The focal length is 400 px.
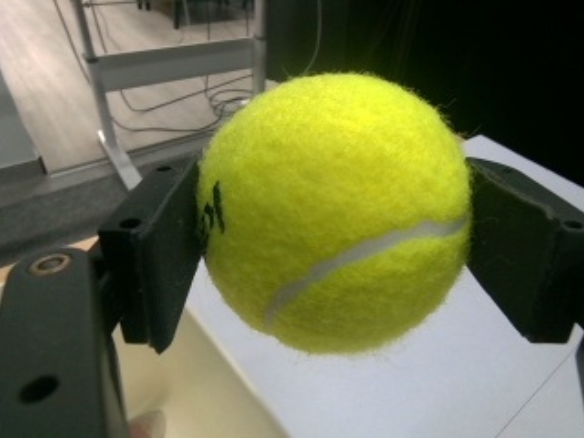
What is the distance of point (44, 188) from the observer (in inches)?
61.61

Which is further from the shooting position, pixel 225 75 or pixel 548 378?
pixel 225 75

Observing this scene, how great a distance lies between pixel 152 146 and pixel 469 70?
137.6cm

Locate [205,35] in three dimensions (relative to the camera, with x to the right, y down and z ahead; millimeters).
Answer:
(-696, -1479, 3203)

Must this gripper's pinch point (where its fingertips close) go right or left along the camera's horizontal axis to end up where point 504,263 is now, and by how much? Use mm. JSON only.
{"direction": "right", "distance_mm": 41}

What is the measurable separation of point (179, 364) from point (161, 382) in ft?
0.152

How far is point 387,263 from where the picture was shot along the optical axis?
0.079m

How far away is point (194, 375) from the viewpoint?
0.757 ft

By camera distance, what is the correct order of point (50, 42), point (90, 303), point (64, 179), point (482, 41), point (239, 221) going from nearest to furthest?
point (90, 303) → point (239, 221) → point (482, 41) → point (64, 179) → point (50, 42)

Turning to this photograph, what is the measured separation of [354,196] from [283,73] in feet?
7.459

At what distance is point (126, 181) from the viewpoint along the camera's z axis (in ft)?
5.137

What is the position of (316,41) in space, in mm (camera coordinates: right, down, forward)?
(122, -872, 1932)

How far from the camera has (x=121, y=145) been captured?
1.835m

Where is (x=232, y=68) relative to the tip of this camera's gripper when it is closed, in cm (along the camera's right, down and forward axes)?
(-30.2, -74.7, 187.5)

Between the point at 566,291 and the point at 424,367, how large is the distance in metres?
0.285

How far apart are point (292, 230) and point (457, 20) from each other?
156.6 cm

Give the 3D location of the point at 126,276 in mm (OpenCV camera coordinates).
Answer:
(-32, 11, 79)

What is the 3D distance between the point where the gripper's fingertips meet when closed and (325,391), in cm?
24.8

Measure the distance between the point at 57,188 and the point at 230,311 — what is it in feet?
4.922

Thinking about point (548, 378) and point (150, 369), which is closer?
point (150, 369)

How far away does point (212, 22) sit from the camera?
3.381 m

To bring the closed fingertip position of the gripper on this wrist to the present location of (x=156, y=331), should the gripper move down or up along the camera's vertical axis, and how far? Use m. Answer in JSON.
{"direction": "down", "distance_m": 0.028}

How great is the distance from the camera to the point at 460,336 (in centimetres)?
36.2

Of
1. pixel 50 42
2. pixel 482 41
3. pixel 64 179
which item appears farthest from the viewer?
pixel 50 42

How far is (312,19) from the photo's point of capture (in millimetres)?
1887

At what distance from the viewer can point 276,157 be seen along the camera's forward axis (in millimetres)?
81

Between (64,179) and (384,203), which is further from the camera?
(64,179)
